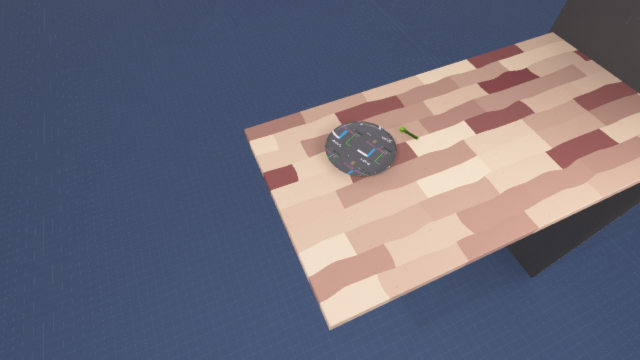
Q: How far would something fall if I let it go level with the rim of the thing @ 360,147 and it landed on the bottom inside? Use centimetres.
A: 1.2
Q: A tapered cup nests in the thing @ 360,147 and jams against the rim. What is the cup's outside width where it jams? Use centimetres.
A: 16.9
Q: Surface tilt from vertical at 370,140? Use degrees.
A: 90
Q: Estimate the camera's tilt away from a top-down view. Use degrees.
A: 35
